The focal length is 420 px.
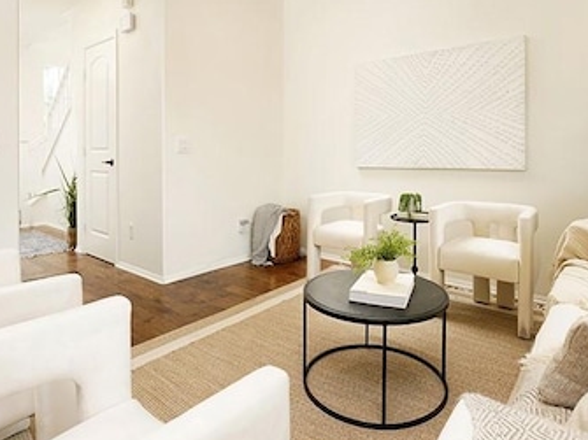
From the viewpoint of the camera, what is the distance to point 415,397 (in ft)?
6.27

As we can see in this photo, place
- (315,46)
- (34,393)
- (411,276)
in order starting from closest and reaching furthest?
(34,393)
(411,276)
(315,46)

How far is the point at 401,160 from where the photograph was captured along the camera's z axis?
3368 millimetres

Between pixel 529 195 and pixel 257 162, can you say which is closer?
pixel 529 195

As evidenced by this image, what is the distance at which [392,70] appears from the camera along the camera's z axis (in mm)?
3292

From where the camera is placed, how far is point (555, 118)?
8.66 feet

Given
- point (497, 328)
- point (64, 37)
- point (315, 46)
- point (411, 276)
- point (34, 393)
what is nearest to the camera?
point (34, 393)

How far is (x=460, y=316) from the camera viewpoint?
2683 mm

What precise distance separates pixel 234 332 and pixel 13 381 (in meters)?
1.70

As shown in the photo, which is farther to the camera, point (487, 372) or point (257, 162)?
point (257, 162)

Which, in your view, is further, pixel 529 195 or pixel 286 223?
pixel 286 223

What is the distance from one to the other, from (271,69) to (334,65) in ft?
2.19

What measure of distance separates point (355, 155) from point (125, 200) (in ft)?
6.73

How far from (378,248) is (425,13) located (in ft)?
7.33

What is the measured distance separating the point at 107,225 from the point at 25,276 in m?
0.74

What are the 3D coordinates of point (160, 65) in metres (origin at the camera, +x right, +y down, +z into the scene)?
(-1.03, -1.23, 3.21)

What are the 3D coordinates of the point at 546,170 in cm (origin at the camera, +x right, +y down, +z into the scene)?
(169, -35, 273)

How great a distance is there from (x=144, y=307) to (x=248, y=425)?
246cm

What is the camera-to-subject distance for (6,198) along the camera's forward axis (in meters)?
2.55

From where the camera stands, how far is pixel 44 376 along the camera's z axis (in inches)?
38.0

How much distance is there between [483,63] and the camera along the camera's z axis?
2.83 metres

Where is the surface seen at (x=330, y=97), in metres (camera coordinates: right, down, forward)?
(0.36, -1.17, 3.80)

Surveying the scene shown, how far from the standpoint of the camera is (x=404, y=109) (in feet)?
10.7
